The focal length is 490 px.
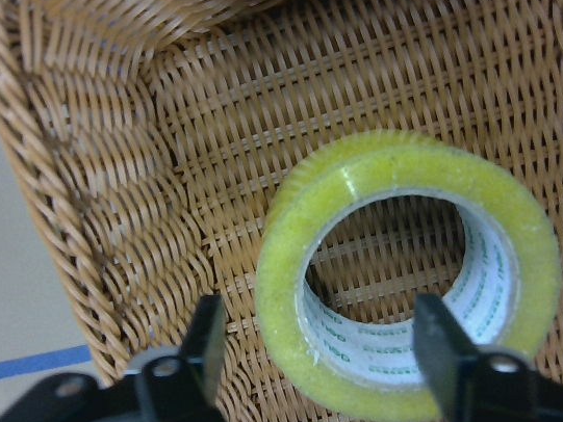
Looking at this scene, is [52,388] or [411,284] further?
[411,284]

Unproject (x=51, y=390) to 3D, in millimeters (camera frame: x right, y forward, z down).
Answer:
(-47, 100, 37)

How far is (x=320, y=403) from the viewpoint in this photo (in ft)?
0.628

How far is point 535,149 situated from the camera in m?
0.208

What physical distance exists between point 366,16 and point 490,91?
6.2 cm

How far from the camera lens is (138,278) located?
0.205 meters

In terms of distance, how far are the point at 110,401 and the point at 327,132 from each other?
0.148 metres

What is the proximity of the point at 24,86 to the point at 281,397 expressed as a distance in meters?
0.186

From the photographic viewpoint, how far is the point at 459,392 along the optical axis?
11.2 cm

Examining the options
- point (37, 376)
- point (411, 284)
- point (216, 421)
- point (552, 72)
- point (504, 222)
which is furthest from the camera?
point (37, 376)

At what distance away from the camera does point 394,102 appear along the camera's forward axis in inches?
8.27

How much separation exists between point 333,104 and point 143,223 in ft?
0.322

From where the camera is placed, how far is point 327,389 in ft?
0.614

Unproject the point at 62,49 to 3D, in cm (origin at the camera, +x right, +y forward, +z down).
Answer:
(-8.1, 17.9, -6.0)

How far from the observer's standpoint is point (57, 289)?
0.861 ft

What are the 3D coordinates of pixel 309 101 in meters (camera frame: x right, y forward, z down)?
(0.012, 0.213, -0.048)

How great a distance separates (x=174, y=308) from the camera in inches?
8.71

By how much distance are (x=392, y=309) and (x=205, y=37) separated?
0.152m

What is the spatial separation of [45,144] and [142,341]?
0.287 feet

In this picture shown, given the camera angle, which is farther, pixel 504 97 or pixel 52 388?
pixel 504 97

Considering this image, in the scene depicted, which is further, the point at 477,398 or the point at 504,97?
the point at 504,97

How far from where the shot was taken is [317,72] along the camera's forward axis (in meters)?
0.209

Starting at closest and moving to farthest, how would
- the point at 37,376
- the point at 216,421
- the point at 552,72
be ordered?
the point at 216,421, the point at 552,72, the point at 37,376
